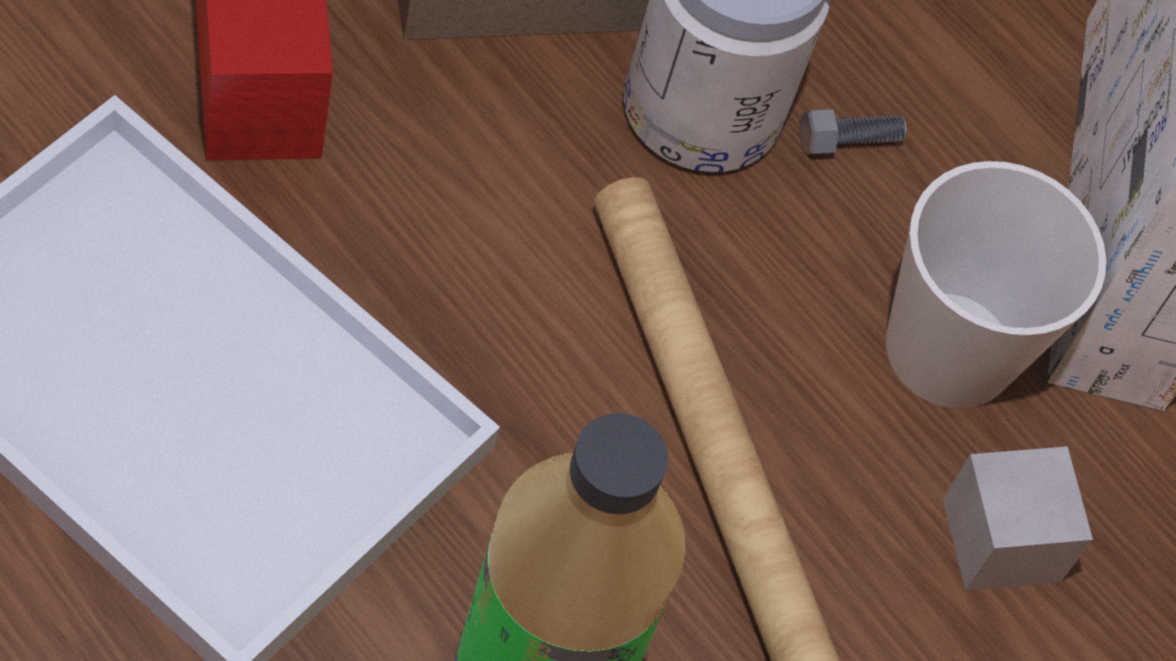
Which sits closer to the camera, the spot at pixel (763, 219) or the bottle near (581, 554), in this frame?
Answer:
the bottle near (581, 554)
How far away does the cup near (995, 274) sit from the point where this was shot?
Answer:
1141 mm
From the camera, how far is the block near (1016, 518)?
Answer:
1066 mm
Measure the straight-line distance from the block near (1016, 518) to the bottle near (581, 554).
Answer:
251 mm
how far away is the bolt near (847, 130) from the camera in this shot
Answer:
1179 mm
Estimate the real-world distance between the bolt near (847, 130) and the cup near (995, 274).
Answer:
94 mm
